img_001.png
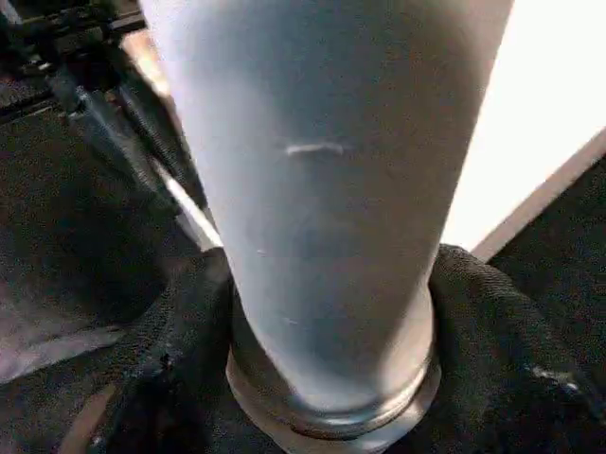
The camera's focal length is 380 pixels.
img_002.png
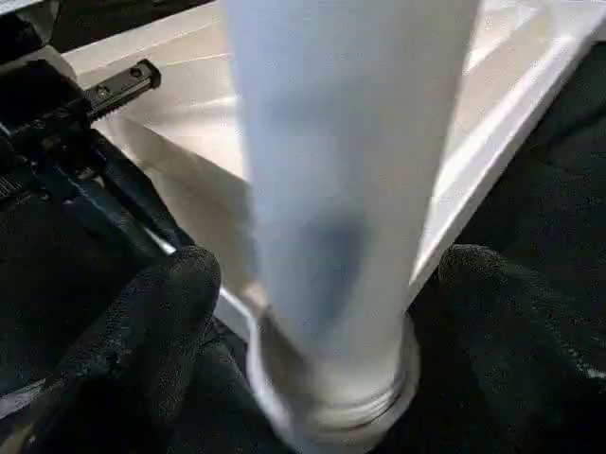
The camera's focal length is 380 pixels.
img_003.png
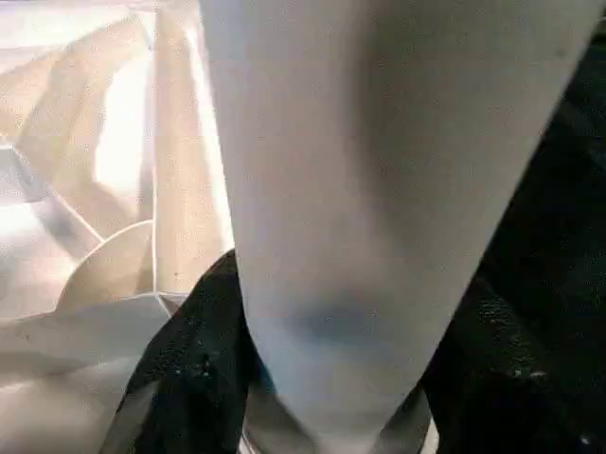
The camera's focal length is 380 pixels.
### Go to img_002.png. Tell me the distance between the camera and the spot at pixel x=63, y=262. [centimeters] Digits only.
24.9

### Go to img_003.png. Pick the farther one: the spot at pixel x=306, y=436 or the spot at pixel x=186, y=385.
spot at pixel x=306, y=436

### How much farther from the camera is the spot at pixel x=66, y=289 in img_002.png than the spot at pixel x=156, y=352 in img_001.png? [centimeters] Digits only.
16.8

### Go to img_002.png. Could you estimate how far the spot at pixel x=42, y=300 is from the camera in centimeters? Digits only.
22.9

